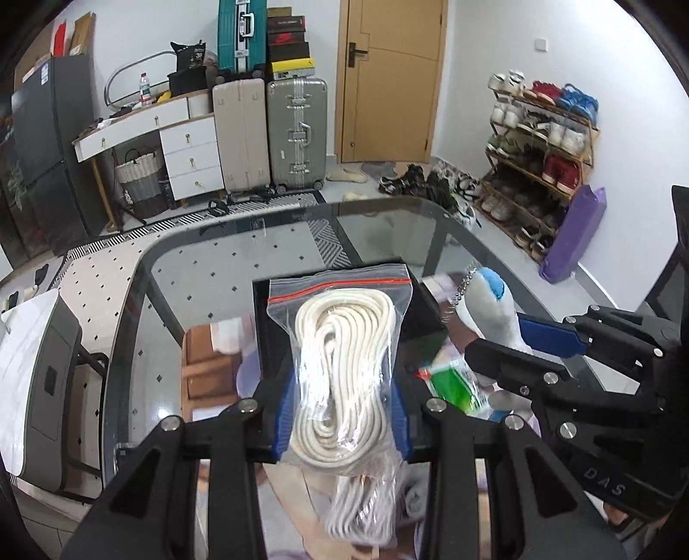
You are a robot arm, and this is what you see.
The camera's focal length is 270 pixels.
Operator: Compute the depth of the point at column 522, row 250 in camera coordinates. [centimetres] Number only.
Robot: 129.2
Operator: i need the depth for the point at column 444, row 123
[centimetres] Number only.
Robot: 194.0
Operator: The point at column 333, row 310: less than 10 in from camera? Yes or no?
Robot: Yes
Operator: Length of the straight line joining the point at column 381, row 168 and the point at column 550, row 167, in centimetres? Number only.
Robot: 136.1
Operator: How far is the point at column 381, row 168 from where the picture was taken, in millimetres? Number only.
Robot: 2022
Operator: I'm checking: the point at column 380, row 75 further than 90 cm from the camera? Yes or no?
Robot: Yes
